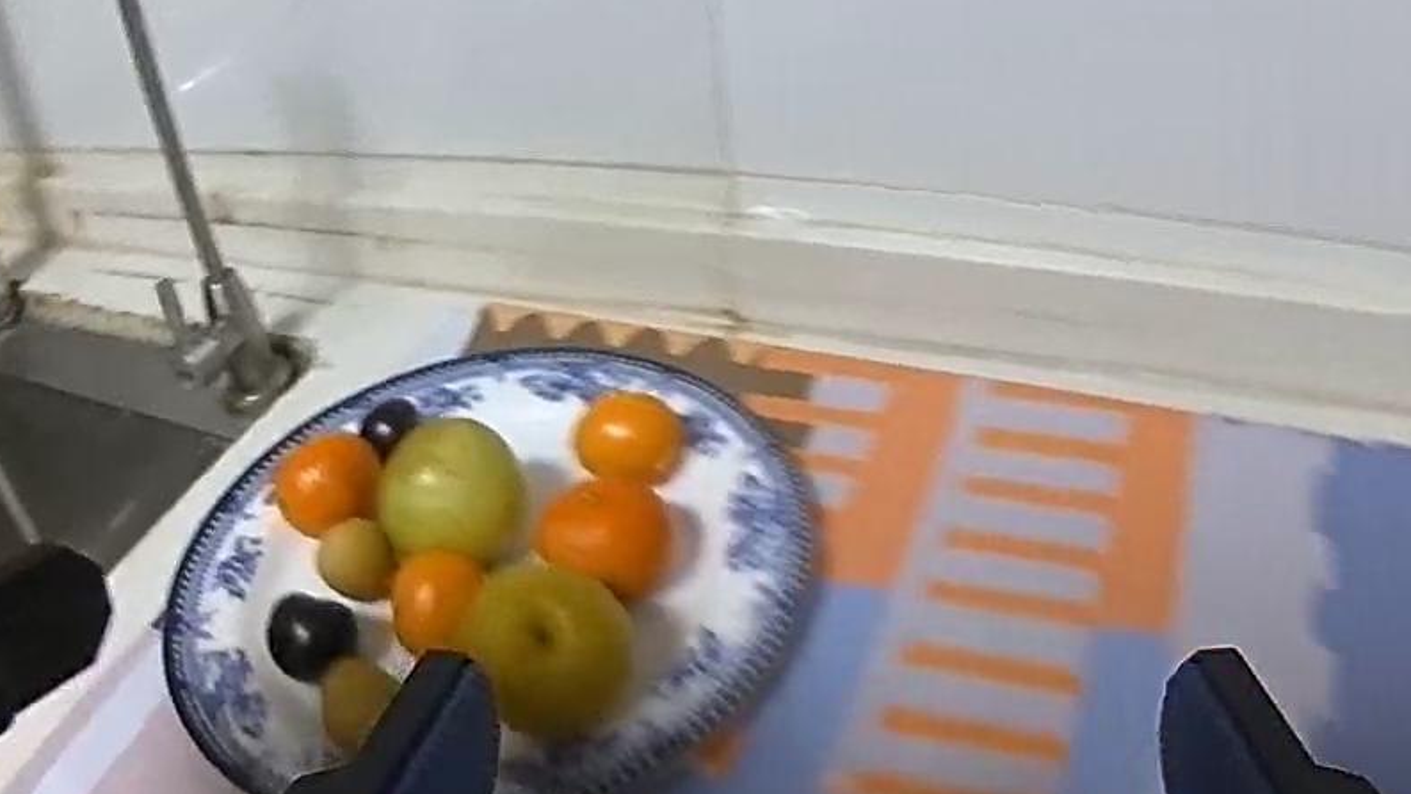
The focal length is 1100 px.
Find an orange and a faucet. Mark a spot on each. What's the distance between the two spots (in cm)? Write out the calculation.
Orange: pixel (611, 531), depth ~ 31.5 cm
Faucet: pixel (225, 353), depth ~ 43.6 cm
Difference across the image ~ 21.2 cm
Depth difference = 43.6 - 31.5 = 12.1 cm
Total distance = sqrt(difference across the image**2 + depth difference**2) = sqrt(21.2**2 + 12.1**2) = 24.4 cm
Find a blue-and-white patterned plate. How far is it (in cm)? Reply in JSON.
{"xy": [719, 627], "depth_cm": 31.0}
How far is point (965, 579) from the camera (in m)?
0.332
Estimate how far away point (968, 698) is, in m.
0.295
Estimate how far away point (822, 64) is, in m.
0.397
